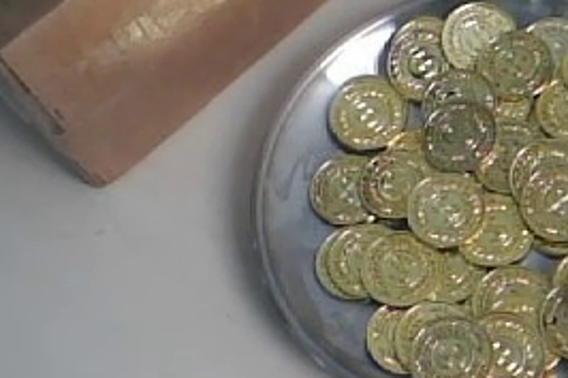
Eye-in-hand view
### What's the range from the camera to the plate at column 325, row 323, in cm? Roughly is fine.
43 cm, roughly.

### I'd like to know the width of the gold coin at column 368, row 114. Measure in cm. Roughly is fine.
Roughly 3 cm.

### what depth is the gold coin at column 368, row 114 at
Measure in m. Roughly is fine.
0.47 m or so.

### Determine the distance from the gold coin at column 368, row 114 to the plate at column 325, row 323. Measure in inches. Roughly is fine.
I'd say 4 in.

